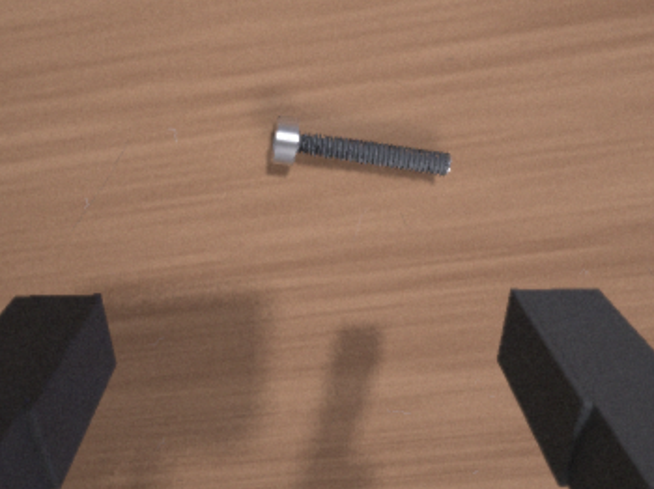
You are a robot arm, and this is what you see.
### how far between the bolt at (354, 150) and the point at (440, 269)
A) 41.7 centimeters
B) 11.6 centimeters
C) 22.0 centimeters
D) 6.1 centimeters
D

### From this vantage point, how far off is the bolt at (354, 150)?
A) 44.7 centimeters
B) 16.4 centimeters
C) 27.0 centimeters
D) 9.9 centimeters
B

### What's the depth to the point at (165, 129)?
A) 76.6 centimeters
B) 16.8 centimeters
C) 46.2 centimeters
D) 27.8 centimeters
B

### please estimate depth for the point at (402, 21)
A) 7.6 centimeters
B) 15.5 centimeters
B

